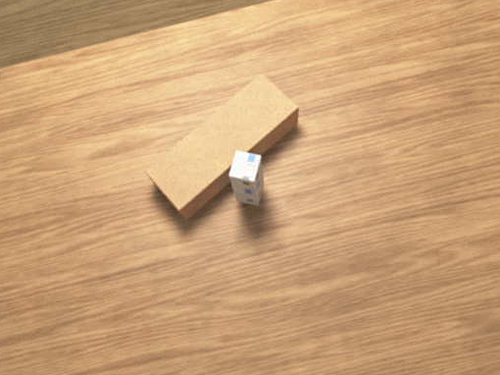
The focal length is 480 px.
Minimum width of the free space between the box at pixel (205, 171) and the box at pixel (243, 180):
0.007m
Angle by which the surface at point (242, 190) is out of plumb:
0 degrees
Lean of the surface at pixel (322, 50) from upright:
90 degrees
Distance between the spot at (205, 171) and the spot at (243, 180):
0.068m
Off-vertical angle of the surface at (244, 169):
90 degrees
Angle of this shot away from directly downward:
18 degrees
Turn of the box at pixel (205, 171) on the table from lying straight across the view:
42 degrees
